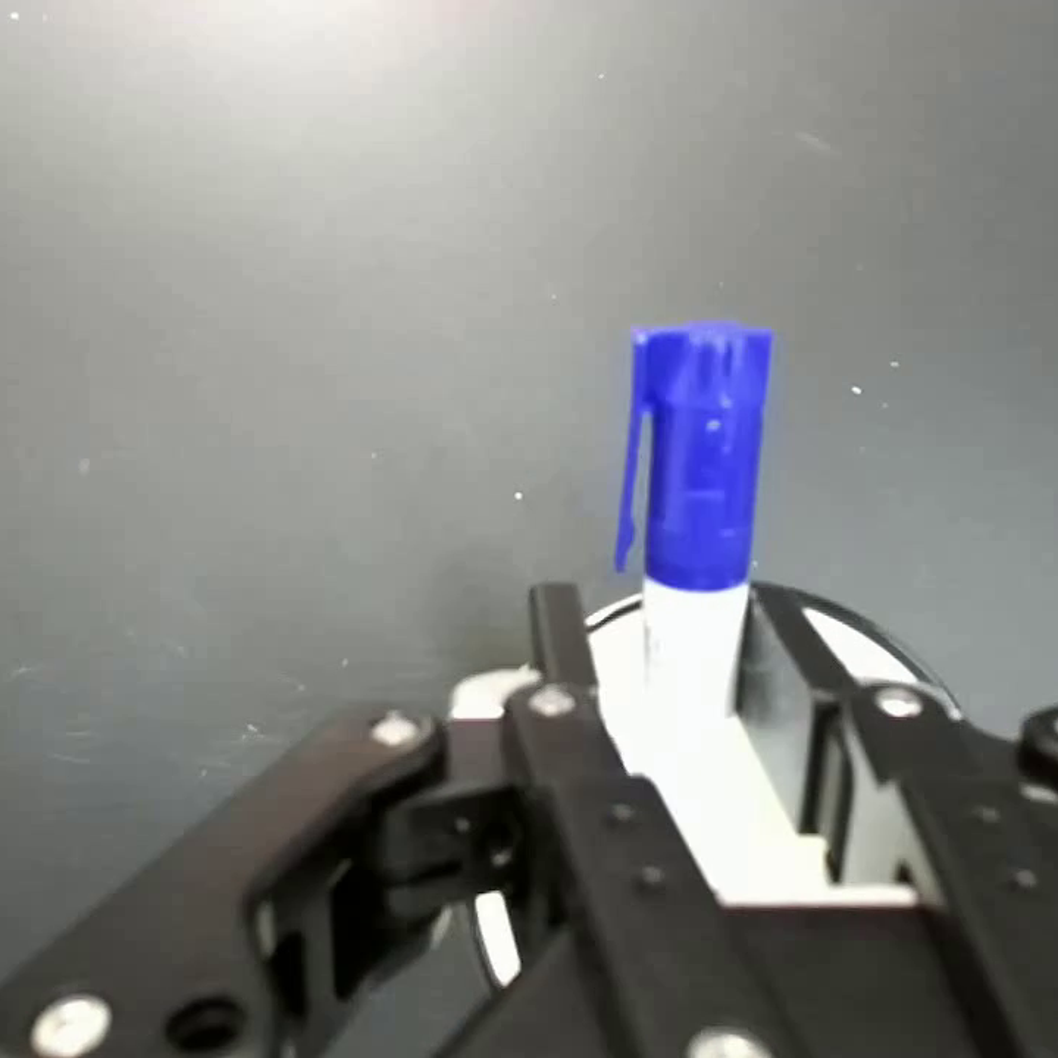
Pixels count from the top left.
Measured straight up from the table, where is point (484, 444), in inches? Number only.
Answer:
0.0
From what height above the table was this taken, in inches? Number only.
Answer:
10.7
